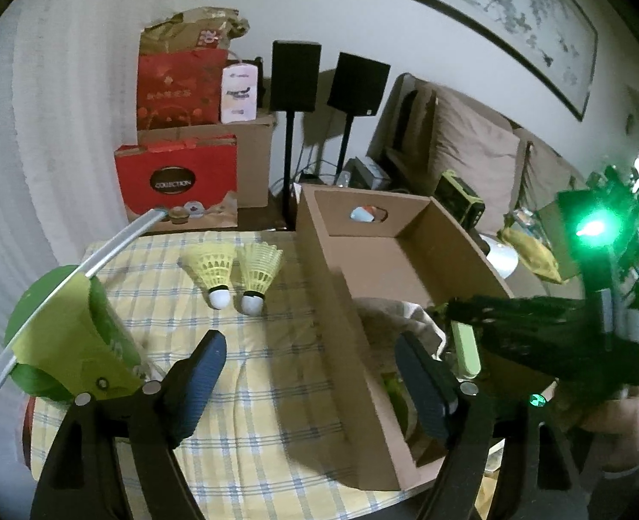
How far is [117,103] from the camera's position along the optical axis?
409mm

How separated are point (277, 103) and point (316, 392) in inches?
29.54

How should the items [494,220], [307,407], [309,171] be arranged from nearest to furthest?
[307,407] → [494,220] → [309,171]

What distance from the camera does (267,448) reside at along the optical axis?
0.193 m

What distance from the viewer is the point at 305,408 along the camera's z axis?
0.231 meters

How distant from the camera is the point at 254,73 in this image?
0.548m

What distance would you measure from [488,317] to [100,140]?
0.598m

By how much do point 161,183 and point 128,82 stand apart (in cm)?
29.2

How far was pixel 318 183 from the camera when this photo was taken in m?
1.000

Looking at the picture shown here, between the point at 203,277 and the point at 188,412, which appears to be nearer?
the point at 188,412

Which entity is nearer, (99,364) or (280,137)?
(99,364)

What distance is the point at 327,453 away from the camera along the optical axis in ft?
0.651

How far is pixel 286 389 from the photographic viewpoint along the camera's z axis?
0.242 metres

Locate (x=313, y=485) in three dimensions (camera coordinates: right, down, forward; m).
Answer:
(-0.003, 0.200, 0.172)

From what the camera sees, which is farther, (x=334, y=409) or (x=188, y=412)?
(x=334, y=409)

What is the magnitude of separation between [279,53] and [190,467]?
84.9 centimetres

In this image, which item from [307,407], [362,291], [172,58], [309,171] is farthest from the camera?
[309,171]

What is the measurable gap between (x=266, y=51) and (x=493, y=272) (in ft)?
3.220

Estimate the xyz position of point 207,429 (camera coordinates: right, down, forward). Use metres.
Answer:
(-0.102, 0.157, 0.193)

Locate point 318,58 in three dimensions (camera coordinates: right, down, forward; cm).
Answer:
(0.2, -55.9, 58.1)

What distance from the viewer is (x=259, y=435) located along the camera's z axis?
0.659 ft

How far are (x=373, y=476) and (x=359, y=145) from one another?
47.16 inches

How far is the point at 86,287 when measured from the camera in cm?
10.8
